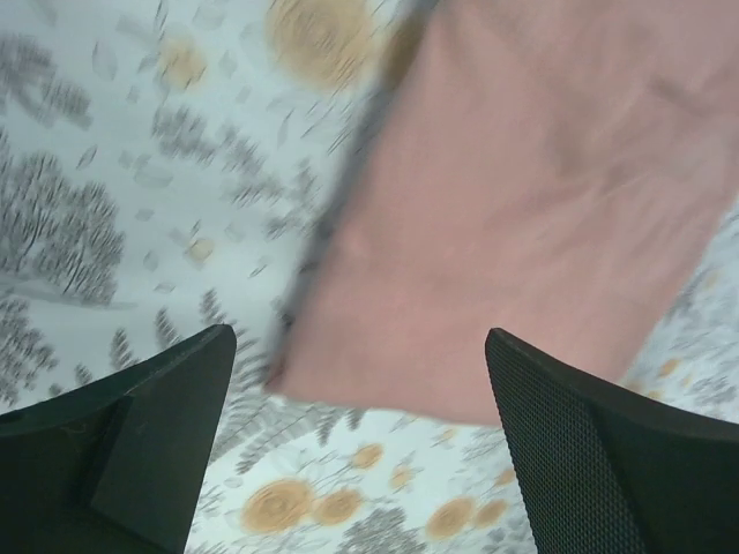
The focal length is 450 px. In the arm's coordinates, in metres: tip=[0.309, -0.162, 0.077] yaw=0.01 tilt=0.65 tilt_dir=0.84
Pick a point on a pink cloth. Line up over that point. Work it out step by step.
Pink cloth: pixel (547, 187)
Going straight down, the gripper lands at: (295, 271)
Offset right in the image ~ 0.133 m
Offset up in the image ~ 0.028 m
Image right, in the arm's axes = (cos(yaw), sin(yaw)) = (cos(0.01), sin(0.01)) = (1.000, 0.010)
Image up, in the arm's axes = (-sin(yaw), cos(yaw)) = (-0.010, 1.000)
Move = offset right * image right + offset up * image up = 0.133 * (1.000, 0.010) + 0.028 * (-0.010, 1.000) = (0.133, 0.029) m
Goal = tip + move = (0.309, -0.162) + (0.133, 0.029) = (0.442, -0.133) m
Distance to move = sqrt(0.133**2 + 0.029**2) = 0.136 m
Lined up already (within 0.02 m)? 0.136 >= 0.02, so no
